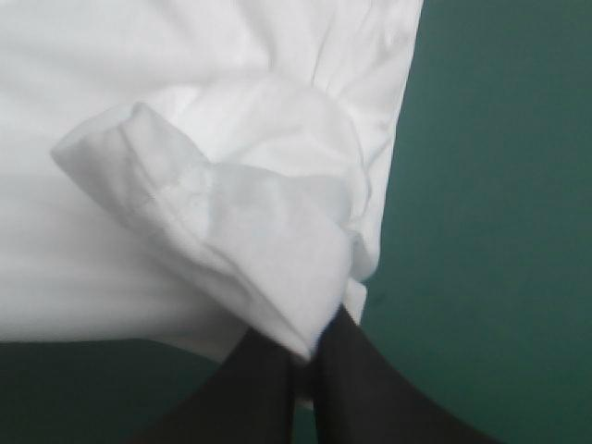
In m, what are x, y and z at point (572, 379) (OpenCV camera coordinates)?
(0.154, 0.100, 0.256)

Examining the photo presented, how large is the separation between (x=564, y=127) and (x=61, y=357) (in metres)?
0.287

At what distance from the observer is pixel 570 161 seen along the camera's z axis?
0.253 meters

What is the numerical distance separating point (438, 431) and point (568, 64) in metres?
0.251

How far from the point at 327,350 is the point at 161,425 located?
0.035m

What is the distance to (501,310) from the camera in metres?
0.251

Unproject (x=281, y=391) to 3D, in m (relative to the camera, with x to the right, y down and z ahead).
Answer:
(-0.002, 0.032, 0.076)

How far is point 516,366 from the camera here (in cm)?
25.3

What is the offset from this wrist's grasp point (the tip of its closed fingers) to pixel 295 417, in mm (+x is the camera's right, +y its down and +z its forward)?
(-1, 81, 117)

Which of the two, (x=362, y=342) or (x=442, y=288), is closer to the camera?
(x=362, y=342)

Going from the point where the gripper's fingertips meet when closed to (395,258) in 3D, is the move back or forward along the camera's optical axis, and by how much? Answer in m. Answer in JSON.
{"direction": "forward", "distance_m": 0.122}

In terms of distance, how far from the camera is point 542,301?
0.832ft

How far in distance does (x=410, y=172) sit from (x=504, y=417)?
0.144m

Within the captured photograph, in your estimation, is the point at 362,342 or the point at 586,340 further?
the point at 586,340

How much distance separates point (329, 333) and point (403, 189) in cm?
16.2

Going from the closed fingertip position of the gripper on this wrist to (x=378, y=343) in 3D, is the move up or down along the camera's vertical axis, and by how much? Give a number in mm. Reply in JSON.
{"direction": "down", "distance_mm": 44}

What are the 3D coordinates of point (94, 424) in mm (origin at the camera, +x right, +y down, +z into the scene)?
(-99, 110, 227)

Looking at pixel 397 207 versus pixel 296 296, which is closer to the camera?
pixel 296 296

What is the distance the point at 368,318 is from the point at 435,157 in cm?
9.3

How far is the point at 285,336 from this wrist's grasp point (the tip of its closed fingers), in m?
0.031

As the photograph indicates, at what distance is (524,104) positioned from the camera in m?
0.248

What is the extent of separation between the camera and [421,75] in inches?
9.52

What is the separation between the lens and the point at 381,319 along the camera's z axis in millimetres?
245

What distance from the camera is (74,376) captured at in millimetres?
226

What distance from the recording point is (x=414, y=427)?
6.2 cm
